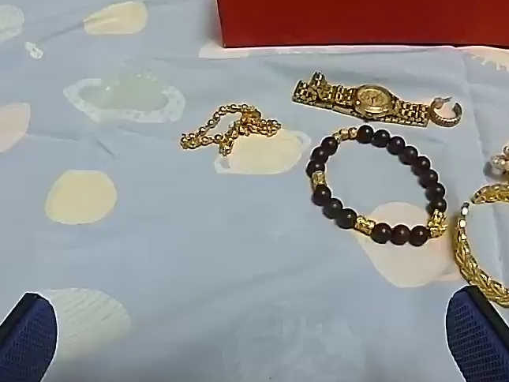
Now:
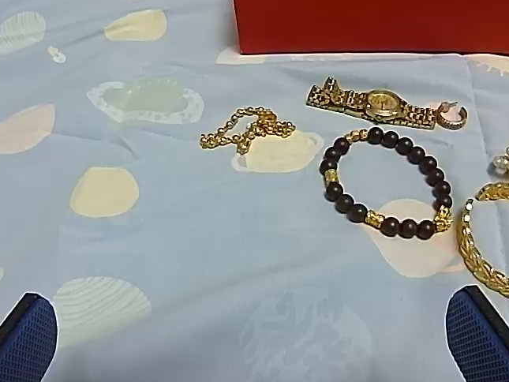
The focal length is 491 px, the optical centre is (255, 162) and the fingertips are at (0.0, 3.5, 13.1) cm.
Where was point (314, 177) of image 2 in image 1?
[301, 179]
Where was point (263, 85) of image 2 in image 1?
[248, 80]
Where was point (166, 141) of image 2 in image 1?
[145, 141]
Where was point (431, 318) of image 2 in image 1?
[425, 328]
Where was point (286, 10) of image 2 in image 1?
[271, 1]
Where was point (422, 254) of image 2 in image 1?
[415, 262]
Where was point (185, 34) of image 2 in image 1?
[167, 26]
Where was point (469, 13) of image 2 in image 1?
[463, 4]
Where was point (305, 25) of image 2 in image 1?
[291, 17]
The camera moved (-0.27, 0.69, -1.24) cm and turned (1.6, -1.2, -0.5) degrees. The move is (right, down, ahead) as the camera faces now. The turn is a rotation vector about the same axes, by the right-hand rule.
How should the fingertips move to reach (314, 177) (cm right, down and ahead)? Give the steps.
Match in image 1: (301, 179)
Lens distortion: small
With the camera's turn undone = (301, 179) rotated by (-1.6, 1.2, 0.5) degrees = (311, 193)
Disparity in y = 193 - 177 = 16 px
Pixels from centre = 193 - 162 = 31 px
Depth = (focal length * move down - pixels from centre * move ahead) / disparity = (491 * 0.69 - 31 * (-1.24)) / 16 = (338.79 - (-38.44)) / 16 = 377.23 / 16 = 23.6 cm
Right of the camera = (x - centre x) * depth / focal length = (314 - 255) * 23.6 / 491 = 2.8 cm
Down from the camera = (y - centre y) * depth / focal length = (177 - 162) * 23.6 / 491 = 0.7 cm
Offset = (right, down, depth) - fingertips = (2.8, 0.7, 23.6) - (0.0, 3.5, 13.1) = (2.8, -2.8, 10.5) cm
Between the fingers? no
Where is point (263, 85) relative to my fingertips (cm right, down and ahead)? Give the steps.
Match in image 1: (248, 80)
Lens distortion: small
With the camera's turn undone = (248, 80) rotated by (-1.6, 1.2, 0.5) degrees = (259, 94)
Disparity in y = 94 - 85 = 9 px, too small to triangulate
Depth by eye: about 27.7 cm
Right of the camera = (x - centre x) * depth / focal length = (263 - 255) * 27.7 / 491 = 0.5 cm
Down from the camera = (y - centre y) * depth / focal length = (85 - 162) * 27.7 / 491 = -4.3 cm
Offset = (right, down, depth) - fingertips = (0.5, -4.3, 27.7) - (0.0, 3.5, 13.1) = (0.5, -7.8, 14.6) cm
Between the fingers? no
